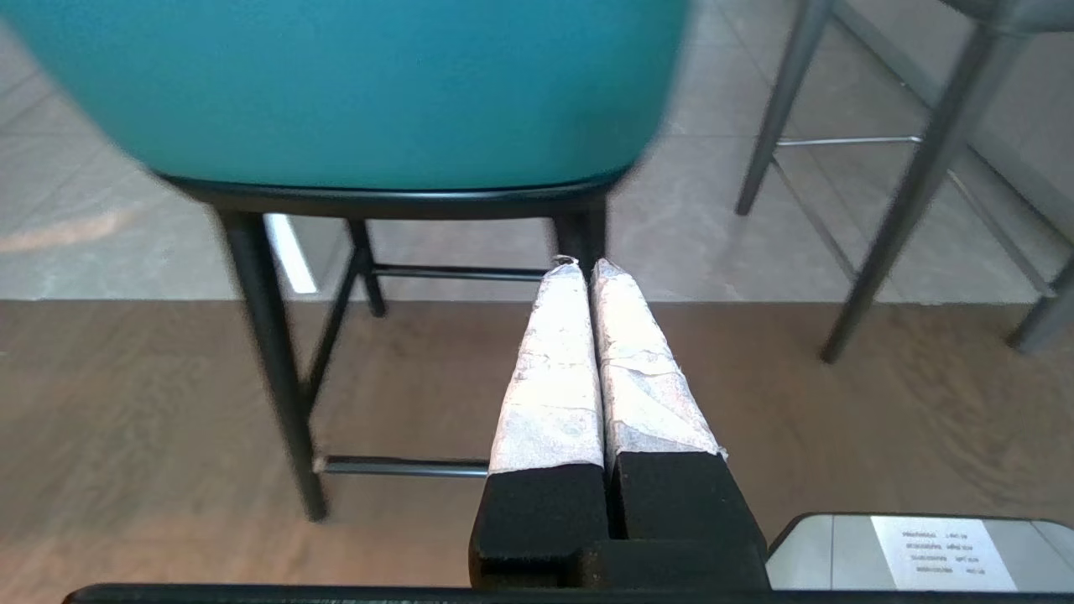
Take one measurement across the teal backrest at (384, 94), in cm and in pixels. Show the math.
Real size ≈ 33.2 cm
Edge pixels: (70, 94), (667, 94)
Size in the image = 667 - 70 = 597 px
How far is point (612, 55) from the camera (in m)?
0.269
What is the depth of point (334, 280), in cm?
107.7
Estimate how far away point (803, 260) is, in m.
1.123
